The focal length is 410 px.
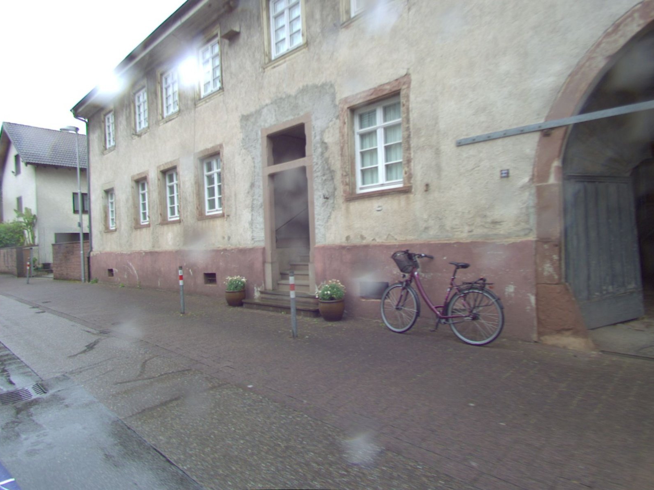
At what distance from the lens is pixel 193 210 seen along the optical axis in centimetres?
1048

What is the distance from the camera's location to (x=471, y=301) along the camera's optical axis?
5274mm

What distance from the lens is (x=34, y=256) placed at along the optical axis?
75.9 ft

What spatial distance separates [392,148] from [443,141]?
3.49 ft

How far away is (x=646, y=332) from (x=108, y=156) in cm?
1591

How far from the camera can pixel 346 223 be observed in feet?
23.2

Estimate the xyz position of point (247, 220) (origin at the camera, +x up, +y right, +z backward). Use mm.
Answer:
(526, -1788, -8952)

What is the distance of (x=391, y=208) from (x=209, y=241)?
5.33 meters

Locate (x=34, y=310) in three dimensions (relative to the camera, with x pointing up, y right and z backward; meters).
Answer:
(-1.58, -7.21, -9.53)

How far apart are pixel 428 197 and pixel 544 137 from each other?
161cm

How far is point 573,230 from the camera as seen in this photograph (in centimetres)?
524

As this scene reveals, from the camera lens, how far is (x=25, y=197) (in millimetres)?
24560

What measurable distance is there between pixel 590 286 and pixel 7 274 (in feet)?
93.8

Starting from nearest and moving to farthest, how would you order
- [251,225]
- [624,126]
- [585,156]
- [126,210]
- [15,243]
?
[585,156], [624,126], [251,225], [126,210], [15,243]

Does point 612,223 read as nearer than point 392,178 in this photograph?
Yes

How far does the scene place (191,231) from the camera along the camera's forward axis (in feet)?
34.8

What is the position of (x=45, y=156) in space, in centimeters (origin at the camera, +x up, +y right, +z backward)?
(537, -1744, -2401)

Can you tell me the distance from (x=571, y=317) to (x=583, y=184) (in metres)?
1.63

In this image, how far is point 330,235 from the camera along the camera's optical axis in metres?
7.31

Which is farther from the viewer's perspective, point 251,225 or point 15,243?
point 15,243

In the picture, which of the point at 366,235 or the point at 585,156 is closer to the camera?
the point at 585,156

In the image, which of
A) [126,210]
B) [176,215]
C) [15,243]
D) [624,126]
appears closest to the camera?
[624,126]

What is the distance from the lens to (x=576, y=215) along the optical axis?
533 centimetres
